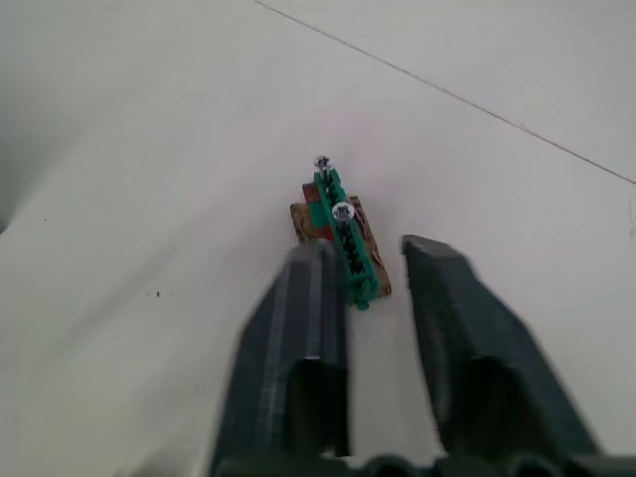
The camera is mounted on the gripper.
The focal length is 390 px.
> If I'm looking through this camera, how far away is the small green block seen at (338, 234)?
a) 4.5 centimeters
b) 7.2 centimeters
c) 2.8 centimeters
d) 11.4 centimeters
d
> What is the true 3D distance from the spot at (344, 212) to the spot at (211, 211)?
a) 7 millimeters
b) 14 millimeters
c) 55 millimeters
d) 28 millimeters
c
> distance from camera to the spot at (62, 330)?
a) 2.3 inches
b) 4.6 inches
b
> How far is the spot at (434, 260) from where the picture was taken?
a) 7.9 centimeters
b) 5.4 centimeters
a
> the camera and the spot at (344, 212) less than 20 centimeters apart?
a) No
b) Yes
b
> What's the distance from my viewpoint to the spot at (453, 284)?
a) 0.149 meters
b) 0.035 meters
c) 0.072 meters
c
